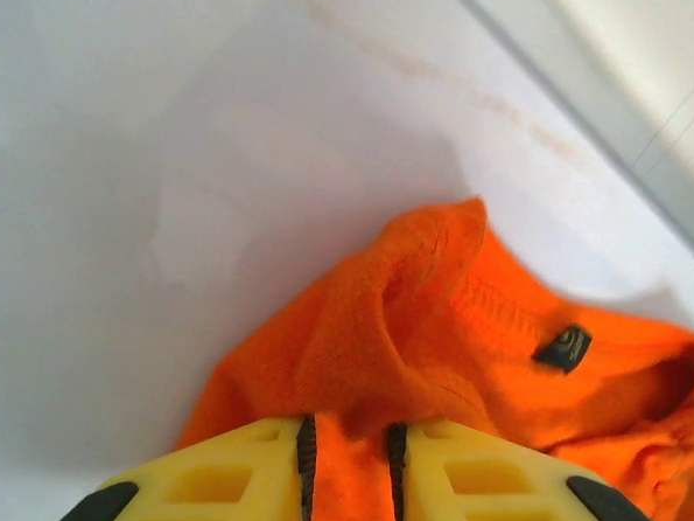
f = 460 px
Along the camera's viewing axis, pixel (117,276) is 8.3 cm out.
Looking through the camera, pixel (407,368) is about 8.9 cm away.
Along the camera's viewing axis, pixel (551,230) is 14.3 cm out.
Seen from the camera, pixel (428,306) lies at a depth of 10.9 cm.
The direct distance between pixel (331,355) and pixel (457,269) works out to 4.1 cm.
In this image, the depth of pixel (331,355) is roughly 9.0 cm.
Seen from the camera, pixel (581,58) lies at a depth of 14.1 cm.
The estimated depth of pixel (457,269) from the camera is 11.2 cm.
